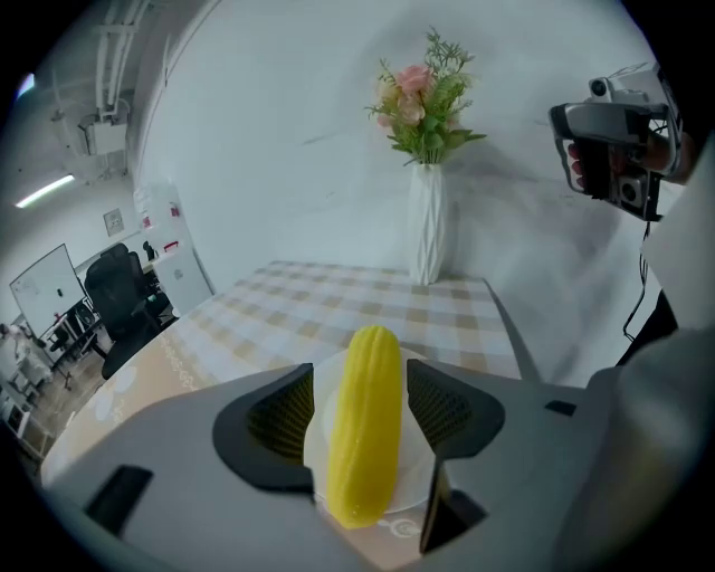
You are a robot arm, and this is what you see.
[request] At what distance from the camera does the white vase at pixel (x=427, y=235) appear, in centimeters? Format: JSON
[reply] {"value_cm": 26.1}
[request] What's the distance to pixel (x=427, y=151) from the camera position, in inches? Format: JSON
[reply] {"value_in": 7.5}
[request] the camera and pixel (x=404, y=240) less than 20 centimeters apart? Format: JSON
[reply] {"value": false}
